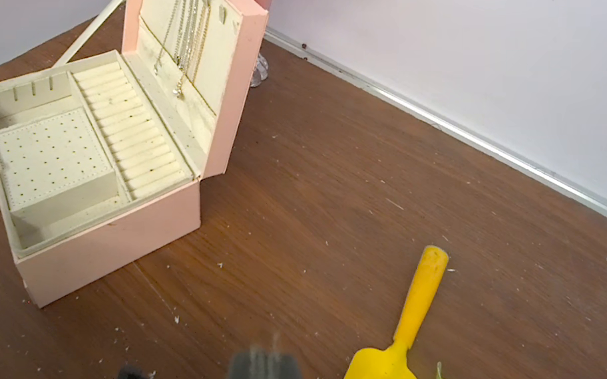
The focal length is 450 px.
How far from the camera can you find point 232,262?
504 millimetres

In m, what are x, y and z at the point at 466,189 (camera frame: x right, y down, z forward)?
(0.211, -0.006, 0.635)

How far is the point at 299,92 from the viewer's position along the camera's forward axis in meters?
0.70

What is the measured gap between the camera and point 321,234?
0.55m

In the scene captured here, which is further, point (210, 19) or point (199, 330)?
point (199, 330)

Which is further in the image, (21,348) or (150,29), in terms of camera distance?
(150,29)

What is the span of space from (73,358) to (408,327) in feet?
1.04

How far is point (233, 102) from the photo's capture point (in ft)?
1.34

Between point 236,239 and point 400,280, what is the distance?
18.5 cm

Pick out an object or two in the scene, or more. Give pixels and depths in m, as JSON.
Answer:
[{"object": "box", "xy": [116, 254], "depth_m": 0.449}]

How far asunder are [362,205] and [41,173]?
373mm

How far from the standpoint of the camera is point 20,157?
430 mm

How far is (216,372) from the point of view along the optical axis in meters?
0.43

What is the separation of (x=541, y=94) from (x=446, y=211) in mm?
176

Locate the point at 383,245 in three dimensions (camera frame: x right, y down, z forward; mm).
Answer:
(89, 55, 558)

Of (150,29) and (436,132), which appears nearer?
(150,29)

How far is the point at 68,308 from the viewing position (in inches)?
17.16

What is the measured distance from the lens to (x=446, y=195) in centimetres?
62.2
